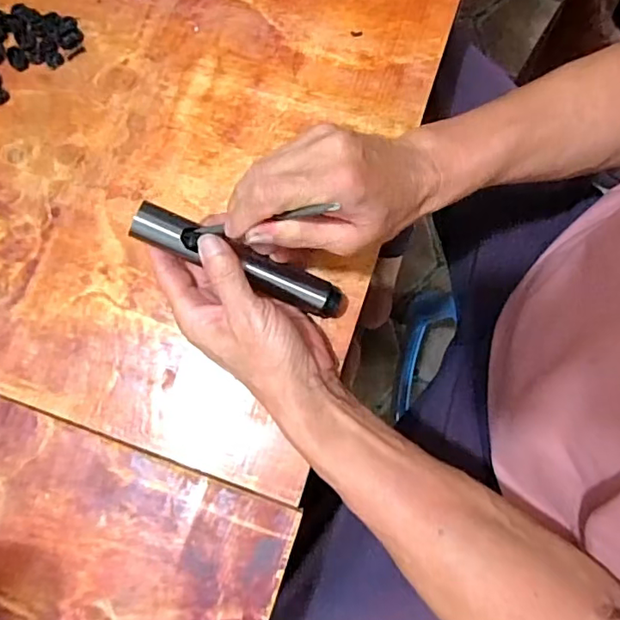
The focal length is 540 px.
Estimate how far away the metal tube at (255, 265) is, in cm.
37.5
